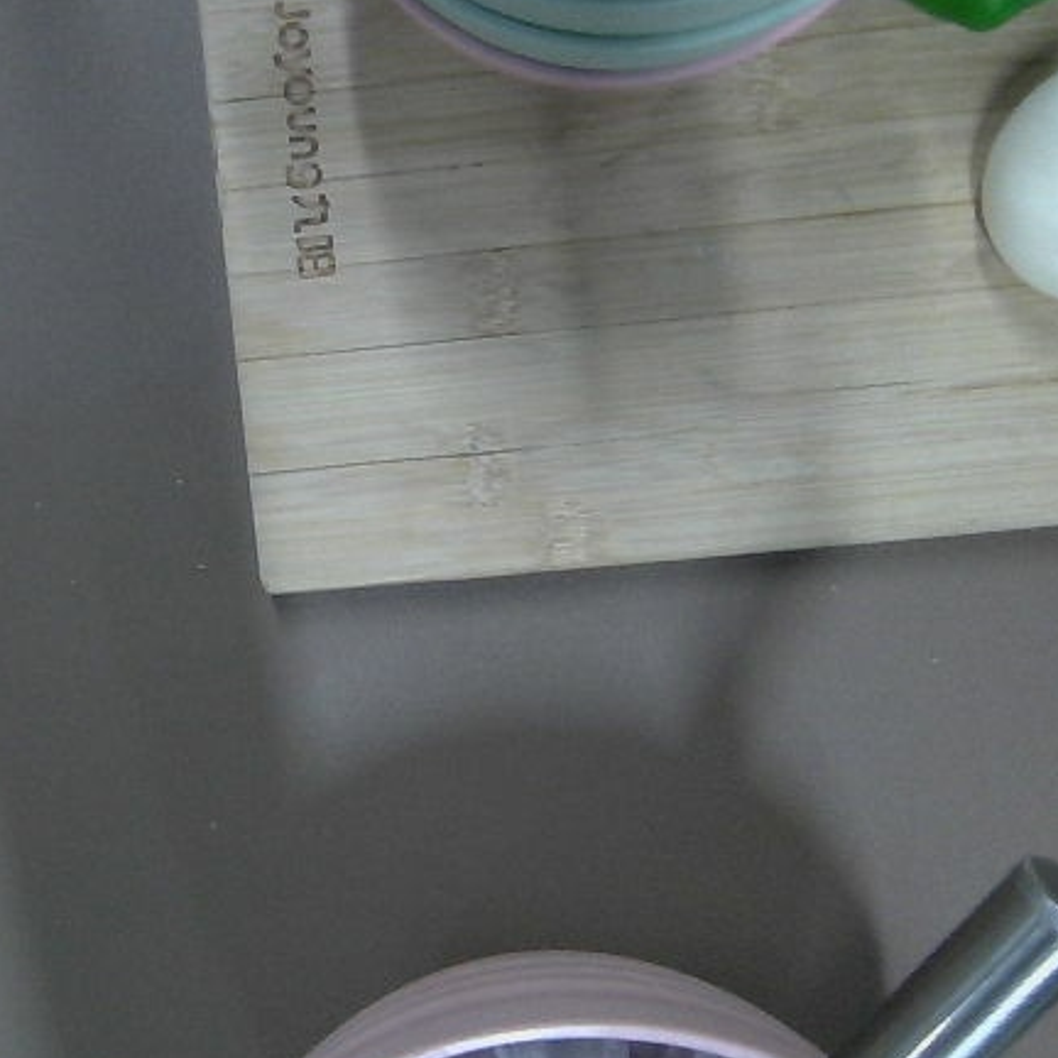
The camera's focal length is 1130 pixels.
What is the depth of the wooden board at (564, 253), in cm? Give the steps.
Real size ≈ 19.9 cm
Endpoints: (226, 253), (990, 253)
Size in pixels = 990 - 226 = 764 px
Depth = focal length · real size / size in pixels = 1130 · 19.9 / 764 = 29.4 cm
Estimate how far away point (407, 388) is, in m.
0.30
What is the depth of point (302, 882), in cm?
33.7
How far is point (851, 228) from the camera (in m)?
0.29
